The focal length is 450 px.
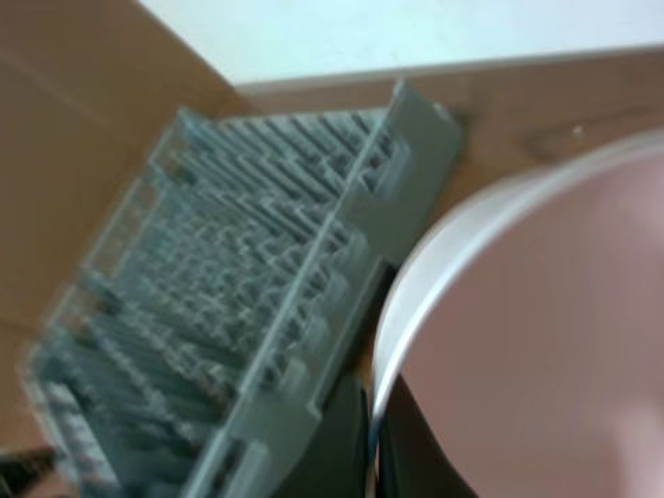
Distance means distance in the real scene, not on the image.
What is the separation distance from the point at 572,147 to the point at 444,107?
0.550 ft

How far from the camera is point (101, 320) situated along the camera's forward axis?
2.277 feet

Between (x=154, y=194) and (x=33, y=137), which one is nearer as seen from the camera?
(x=154, y=194)

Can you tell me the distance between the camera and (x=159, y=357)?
597 millimetres

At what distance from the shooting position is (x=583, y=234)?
0.370 ft

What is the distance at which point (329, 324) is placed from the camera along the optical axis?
0.388 meters

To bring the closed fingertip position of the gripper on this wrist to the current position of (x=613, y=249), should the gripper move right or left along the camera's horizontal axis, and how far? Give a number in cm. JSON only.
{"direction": "right", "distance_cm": 6.9}

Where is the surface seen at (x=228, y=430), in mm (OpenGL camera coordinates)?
(-76, -136, -341)

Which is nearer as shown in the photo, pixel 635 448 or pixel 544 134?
pixel 635 448

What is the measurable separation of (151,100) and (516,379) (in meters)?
0.897

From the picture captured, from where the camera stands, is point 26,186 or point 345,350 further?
point 26,186

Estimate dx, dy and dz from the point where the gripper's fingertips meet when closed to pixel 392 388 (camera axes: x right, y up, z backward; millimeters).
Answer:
(5, 9, 13)

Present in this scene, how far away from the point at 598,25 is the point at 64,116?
2.652 feet

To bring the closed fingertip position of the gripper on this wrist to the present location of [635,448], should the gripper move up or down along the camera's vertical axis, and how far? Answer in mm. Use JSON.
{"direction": "down", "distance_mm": 24}

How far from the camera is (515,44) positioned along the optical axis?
0.439 metres

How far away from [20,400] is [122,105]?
1.878ft

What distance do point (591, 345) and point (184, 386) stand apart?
19.34 inches

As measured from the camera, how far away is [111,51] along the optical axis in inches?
31.94

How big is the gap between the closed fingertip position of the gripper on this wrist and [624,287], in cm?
8.3

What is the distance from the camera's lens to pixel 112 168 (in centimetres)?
85.6

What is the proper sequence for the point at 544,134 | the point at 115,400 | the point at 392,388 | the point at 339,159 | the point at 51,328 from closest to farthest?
the point at 392,388, the point at 544,134, the point at 339,159, the point at 115,400, the point at 51,328

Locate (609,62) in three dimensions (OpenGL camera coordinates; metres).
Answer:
(0.247, 0.166, -0.378)

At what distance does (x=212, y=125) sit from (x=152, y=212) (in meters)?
0.162

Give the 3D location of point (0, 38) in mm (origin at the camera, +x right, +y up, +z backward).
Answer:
(-509, 326, -725)

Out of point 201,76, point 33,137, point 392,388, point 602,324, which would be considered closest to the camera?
point 392,388

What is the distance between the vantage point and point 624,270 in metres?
0.117

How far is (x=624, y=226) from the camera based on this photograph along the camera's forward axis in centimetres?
11.1
